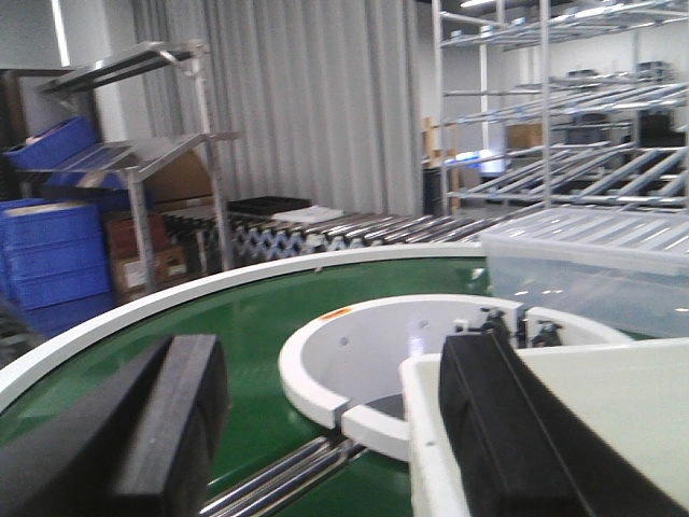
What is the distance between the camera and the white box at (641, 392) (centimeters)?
Approximately 50.8 centimeters.
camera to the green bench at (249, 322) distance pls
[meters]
The depth is 1.304 meters.
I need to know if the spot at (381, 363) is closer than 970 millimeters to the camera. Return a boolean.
False
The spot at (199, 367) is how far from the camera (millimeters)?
Its depth is about 110 millimeters.
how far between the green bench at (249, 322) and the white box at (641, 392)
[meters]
Looks like 0.939 meters.
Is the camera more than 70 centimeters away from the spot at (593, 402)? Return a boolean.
False
